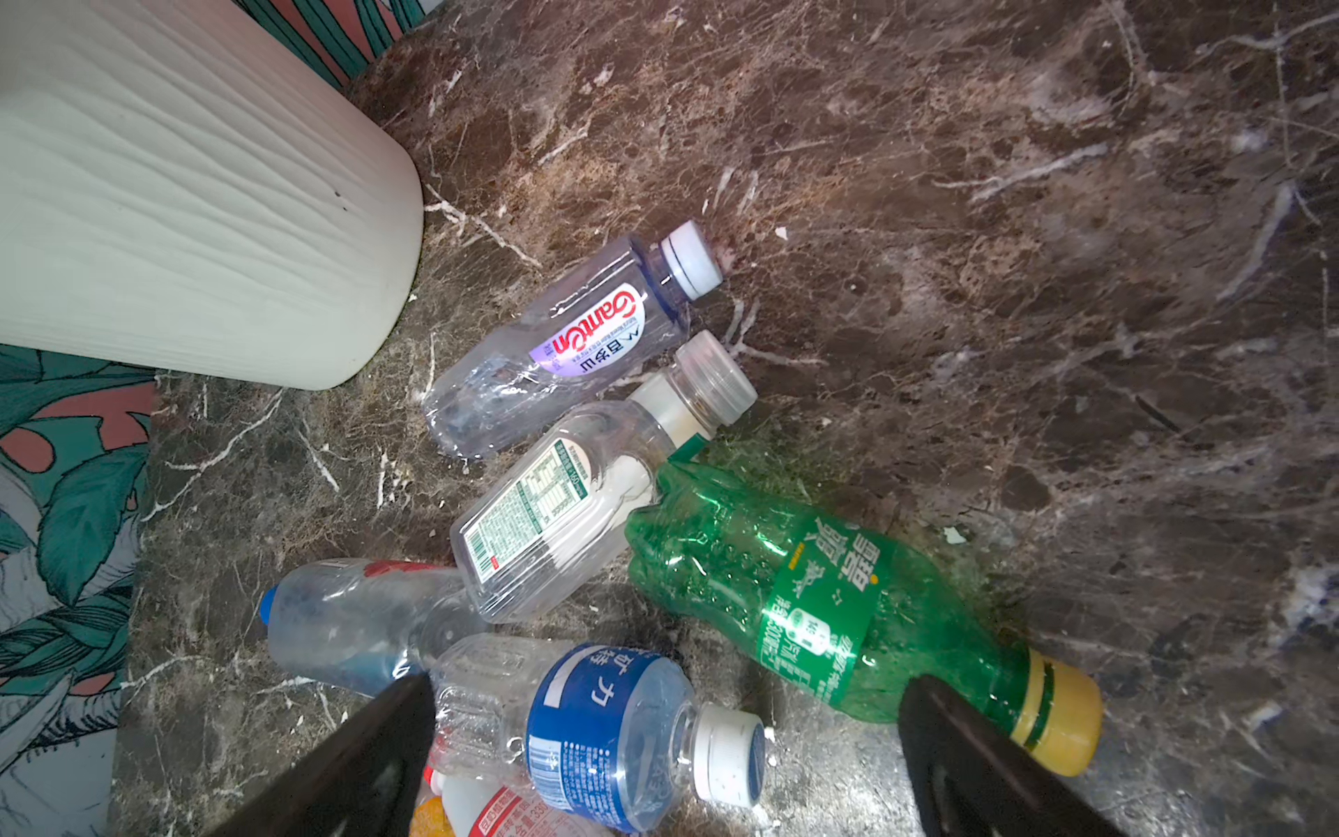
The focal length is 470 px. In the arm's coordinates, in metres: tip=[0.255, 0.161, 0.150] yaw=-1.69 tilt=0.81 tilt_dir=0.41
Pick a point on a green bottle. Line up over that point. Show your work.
Green bottle: pixel (817, 615)
Where the gripper would land: (765, 633)
Gap right in the image ≈ 0.019 m
Gap up in the image ≈ 0.007 m
Image right, in the arm's axes = (cos(yaw), sin(yaw)) = (cos(-1.69), sin(-1.69)) = (-0.119, -0.993)
Image up, in the arm's axes = (-sin(yaw), cos(yaw)) = (0.993, -0.119)
Move = gap right * image right + gap up * image up = 0.019 * (-0.119, -0.993) + 0.007 * (0.993, -0.119) = (0.005, -0.020) m
Goal = tip + move = (0.255, 0.161) + (0.005, -0.020) = (0.260, 0.141) m
Length of the move = sqrt(0.005^2 + (-0.020)^2) = 0.021 m
Lined up to begin with (within 0.02 m)? 0.021 >= 0.02, so no
